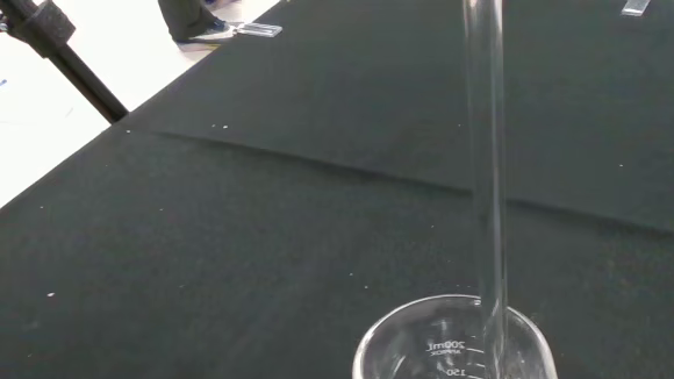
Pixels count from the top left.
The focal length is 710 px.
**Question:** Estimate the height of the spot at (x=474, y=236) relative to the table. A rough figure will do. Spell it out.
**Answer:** Zero millimetres

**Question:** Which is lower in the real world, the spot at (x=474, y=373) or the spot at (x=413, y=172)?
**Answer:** The spot at (x=413, y=172)

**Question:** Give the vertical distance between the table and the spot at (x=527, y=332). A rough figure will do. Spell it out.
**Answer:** Ninety-six millimetres

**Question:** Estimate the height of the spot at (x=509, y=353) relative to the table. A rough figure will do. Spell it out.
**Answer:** Eighty millimetres

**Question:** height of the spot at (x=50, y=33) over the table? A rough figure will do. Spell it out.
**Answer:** Sixty-seven millimetres

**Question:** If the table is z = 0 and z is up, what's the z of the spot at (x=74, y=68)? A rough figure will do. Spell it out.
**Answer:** Thirty-eight millimetres

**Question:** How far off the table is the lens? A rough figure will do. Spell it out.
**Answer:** Two hundred eighty-four millimetres

